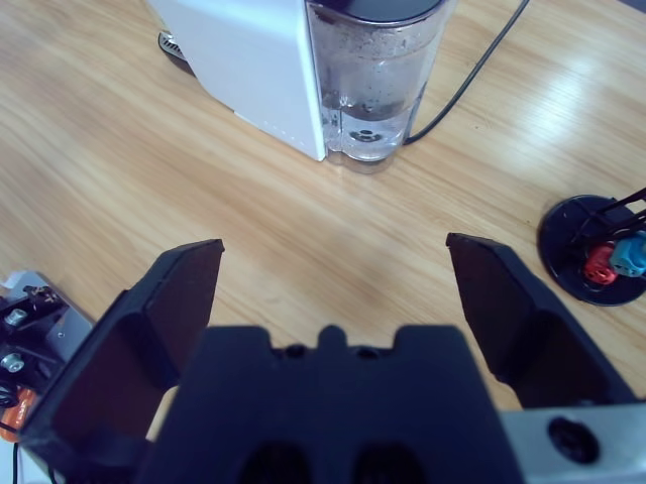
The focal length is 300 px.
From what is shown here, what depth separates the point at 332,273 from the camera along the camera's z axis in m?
0.30

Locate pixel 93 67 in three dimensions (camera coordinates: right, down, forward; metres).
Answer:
(-0.316, -0.252, 0.388)

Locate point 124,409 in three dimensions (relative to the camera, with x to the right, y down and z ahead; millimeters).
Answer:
(-47, 35, 68)

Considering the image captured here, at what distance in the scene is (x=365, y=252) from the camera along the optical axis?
303mm

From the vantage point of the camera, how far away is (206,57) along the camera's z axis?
0.941 feet

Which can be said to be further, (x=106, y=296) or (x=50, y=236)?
(x=50, y=236)

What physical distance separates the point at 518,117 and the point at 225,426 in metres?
0.41

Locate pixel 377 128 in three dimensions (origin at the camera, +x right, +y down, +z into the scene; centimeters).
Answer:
(3.9, -11.0, 25.7)

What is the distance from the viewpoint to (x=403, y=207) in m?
0.31

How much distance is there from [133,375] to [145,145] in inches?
14.24

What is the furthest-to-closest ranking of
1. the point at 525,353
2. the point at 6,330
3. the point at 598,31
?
1. the point at 598,31
2. the point at 6,330
3. the point at 525,353

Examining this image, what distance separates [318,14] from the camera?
174 mm

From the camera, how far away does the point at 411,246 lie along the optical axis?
0.30 metres

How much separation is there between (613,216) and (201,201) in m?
0.41

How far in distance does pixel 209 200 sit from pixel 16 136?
0.942ft

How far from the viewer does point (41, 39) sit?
410 mm

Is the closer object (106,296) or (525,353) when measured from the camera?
(525,353)

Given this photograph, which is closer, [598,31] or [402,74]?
[402,74]

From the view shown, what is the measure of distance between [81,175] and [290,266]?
0.27m

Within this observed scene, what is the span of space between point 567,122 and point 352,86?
0.27m

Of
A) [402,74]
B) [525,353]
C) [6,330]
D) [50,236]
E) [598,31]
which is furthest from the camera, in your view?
[598,31]

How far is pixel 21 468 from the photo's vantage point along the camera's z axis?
0.875 ft

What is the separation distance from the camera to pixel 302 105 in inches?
10.07
